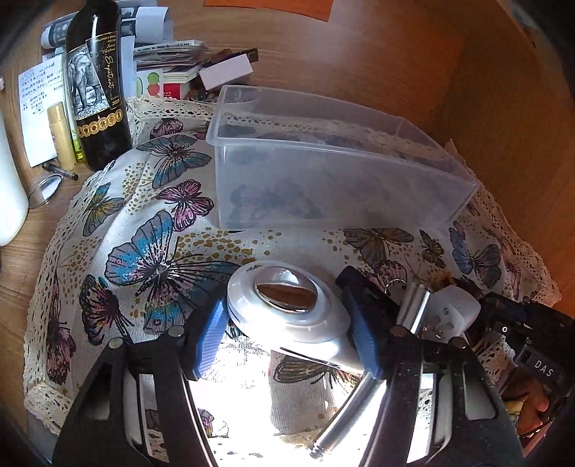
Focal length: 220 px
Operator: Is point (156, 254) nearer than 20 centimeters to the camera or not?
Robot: Yes
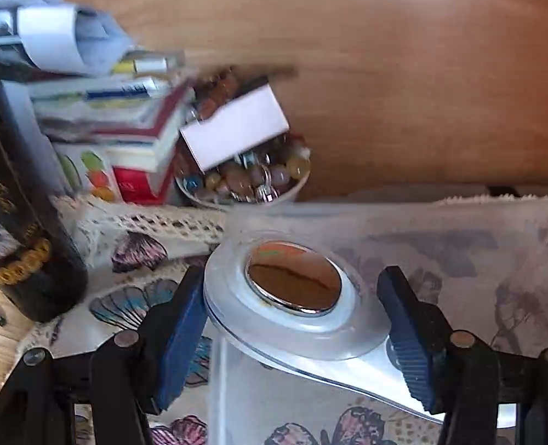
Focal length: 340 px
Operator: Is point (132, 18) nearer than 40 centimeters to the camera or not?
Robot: Yes
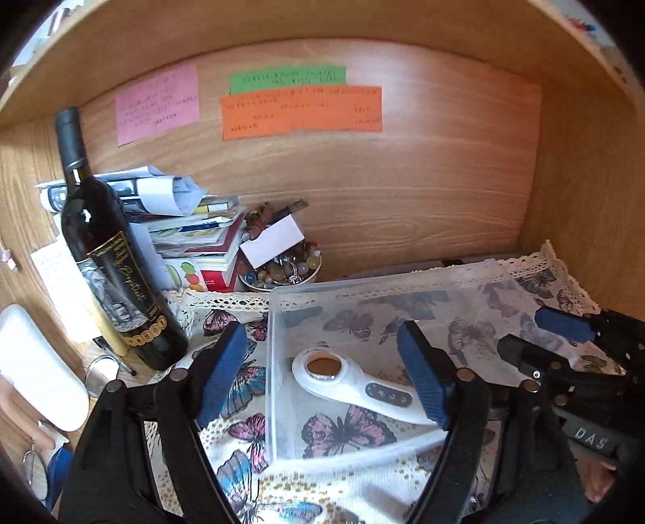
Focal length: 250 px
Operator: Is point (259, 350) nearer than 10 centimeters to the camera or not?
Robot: No
